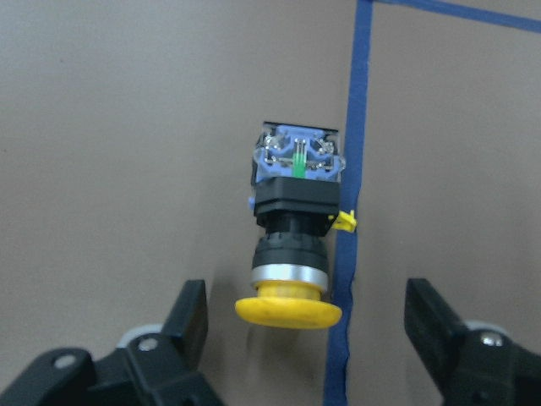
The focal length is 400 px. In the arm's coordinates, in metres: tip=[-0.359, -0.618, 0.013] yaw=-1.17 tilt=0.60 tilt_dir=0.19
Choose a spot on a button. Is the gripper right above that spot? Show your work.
Button: pixel (296, 229)
Where the gripper would land: (305, 297)
Error right in the image: about -0.006 m
Error up in the image: about 0.022 m
Image right, in the arm's axes = (cos(yaw), sin(yaw)) = (cos(-1.17), sin(-1.17)) = (0.390, -0.921)
Image up, in the arm's axes = (-sin(yaw), cos(yaw)) = (0.921, 0.390)
Move = error right * image right + error up * image up = -0.006 * (0.390, -0.921) + 0.022 * (0.921, 0.390) = (0.018, 0.014) m
Goal = tip + move = (-0.359, -0.618) + (0.018, 0.014) = (-0.341, -0.604) m
Distance to move = sqrt(0.018^2 + 0.014^2) = 0.023 m
Lined up (within 0.02 m)? 0.023 >= 0.02, so no
